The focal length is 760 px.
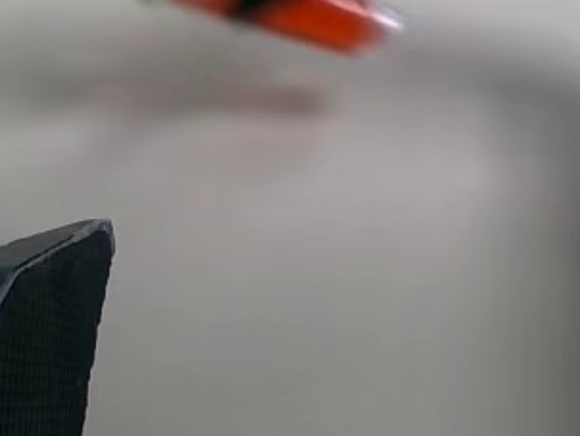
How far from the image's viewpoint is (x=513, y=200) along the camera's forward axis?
12.48 inches

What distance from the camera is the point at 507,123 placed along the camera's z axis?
1.192 feet

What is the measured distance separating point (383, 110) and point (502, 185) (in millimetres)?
70

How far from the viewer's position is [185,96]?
35.4 cm

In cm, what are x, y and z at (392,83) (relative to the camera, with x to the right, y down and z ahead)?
(5.2, -6.8, 38.1)

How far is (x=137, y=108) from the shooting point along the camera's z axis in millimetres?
343

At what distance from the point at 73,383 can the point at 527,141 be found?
305 millimetres

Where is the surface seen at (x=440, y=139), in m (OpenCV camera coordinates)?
(0.069, -0.036, 0.346)

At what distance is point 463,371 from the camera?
0.798ft

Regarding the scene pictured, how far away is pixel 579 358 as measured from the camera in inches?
9.92

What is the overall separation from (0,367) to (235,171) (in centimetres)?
24.7

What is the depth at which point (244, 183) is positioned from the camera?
309 mm

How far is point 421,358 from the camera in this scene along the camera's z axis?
0.246 metres

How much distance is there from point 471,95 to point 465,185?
0.078 metres

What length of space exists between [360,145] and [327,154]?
0.057 ft

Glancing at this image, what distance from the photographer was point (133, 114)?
1.118 feet

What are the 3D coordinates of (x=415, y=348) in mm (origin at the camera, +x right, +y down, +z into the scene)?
(41, 42, 248)
